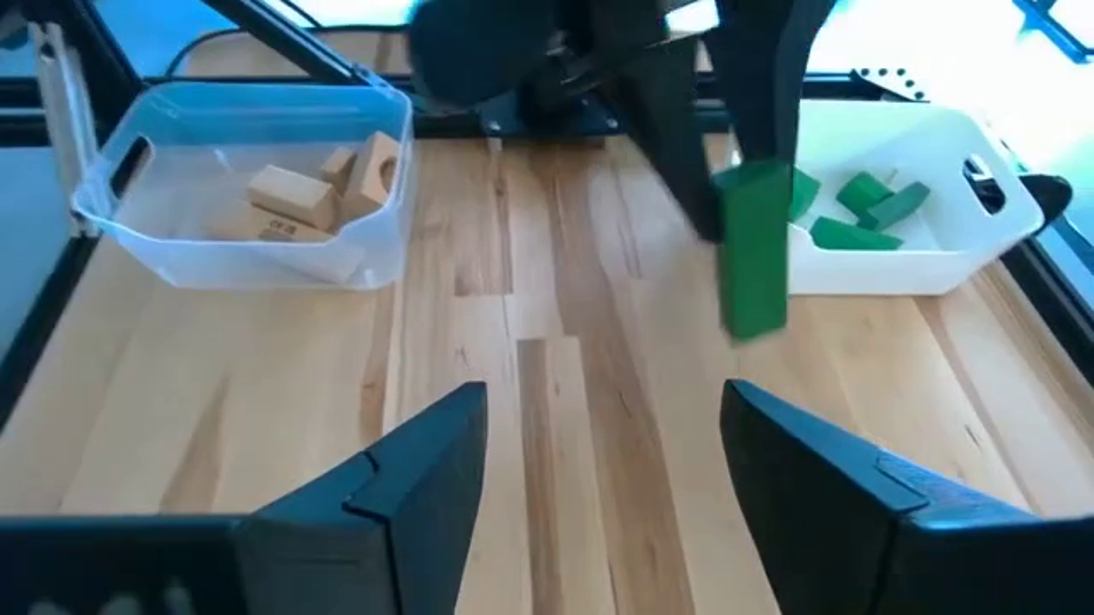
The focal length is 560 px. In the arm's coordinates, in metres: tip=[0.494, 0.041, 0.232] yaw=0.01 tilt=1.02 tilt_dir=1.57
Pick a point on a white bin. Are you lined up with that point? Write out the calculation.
White bin: pixel (983, 216)
Spot straight below the gripper: (564, 613)
Offset right in the picture ≈ 0.317 m
Offset up in the picture ≈ 0.261 m
Picture right, in the arm's axes = (cos(yaw), sin(yaw)) = (cos(0.01), sin(0.01)) = (1.000, 0.010)
Picture up, in the arm's axes = (-sin(yaw), cos(yaw)) = (-0.010, 1.000)
Move = offset right × picture right + offset up × picture up = 0.317 × (1.000, 0.010) + 0.261 × (-0.010, 1.000) = (0.314, 0.264) m
Goal = tip + move = (0.494, 0.041) + (0.314, 0.264) = (0.808, 0.305) m
Distance to move = √(0.314² + 0.264²) = 0.410 m
Lined up (within 0.02 m)? 0.410 ≥ 0.02, so no
